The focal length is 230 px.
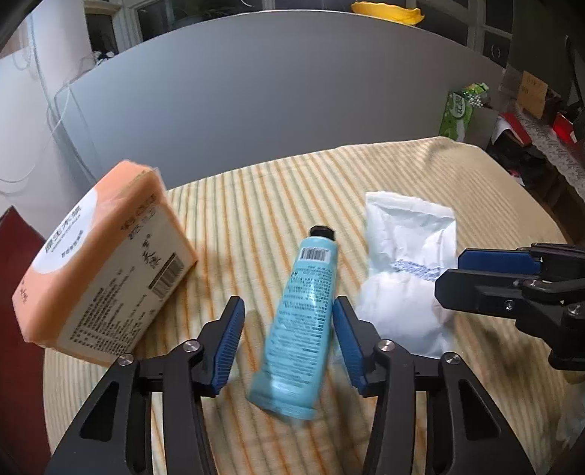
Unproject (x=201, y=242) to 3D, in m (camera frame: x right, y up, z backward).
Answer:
(-0.070, -0.003, -0.168)

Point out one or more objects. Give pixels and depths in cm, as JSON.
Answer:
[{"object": "blue tube", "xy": [297, 322], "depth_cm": 10.6}]

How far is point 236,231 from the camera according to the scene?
0.566 feet

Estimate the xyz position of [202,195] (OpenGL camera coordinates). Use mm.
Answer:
(-84, 39, -203)

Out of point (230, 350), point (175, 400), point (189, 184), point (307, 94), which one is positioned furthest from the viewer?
point (307, 94)

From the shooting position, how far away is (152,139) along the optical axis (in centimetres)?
44.4

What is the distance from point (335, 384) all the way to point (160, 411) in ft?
0.343

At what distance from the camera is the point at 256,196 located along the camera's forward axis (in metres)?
0.194

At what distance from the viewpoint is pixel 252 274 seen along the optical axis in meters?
0.148

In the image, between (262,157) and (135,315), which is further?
(262,157)

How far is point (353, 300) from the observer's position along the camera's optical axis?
0.133 m

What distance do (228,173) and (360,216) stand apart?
0.135m

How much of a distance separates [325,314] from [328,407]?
5.1 cm

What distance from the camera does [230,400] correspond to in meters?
0.099

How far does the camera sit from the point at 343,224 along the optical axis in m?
0.170

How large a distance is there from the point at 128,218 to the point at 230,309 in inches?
2.54

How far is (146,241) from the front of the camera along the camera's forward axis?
0.100m
